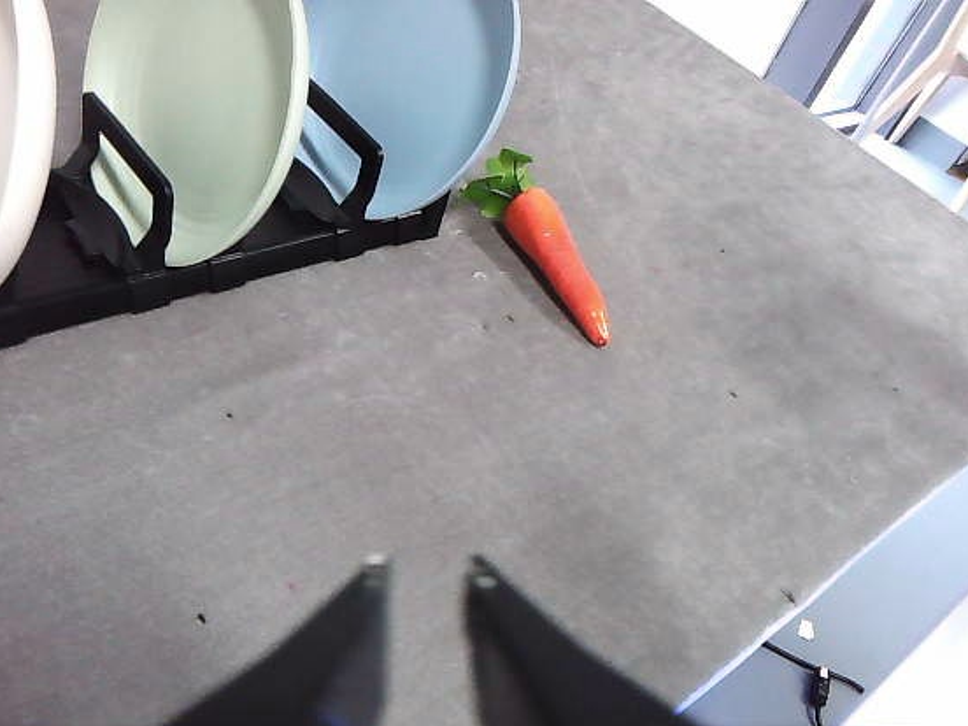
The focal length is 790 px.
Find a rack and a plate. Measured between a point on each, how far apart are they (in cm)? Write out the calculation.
Rack: pixel (83, 272), depth ~ 46.4 cm
Plate: pixel (202, 78), depth ~ 46.9 cm
Gap in the image plane ~ 13.4 cm
Depth gap = 46.9 - 46.4 = 0.5 cm
Straight-line distance = sqrt(gap in the image plane**2 + depth gap**2) = sqrt(13.4**2 + 0.5**2) = 13.4 cm
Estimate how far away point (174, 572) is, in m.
0.37
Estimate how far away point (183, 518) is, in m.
0.39
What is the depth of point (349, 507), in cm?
41.4
